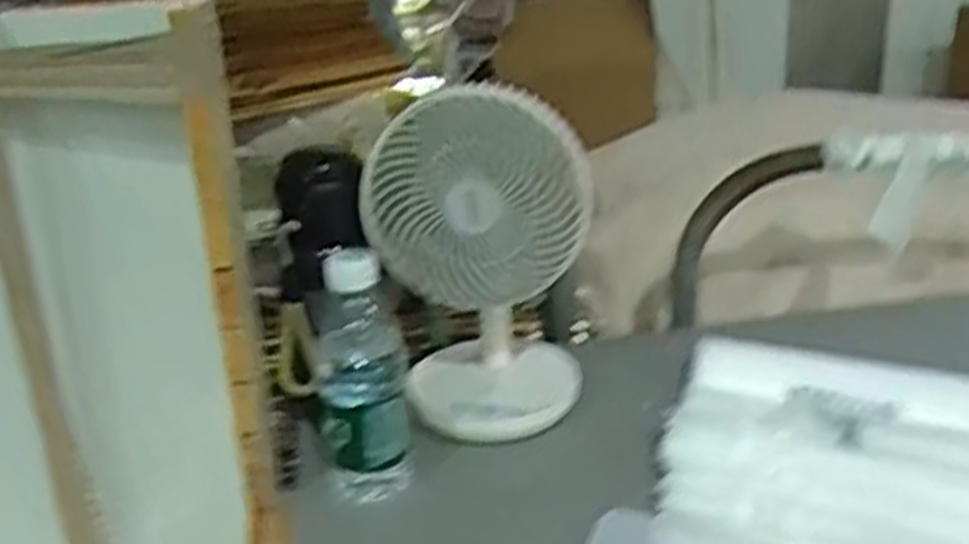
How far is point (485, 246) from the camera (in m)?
0.720
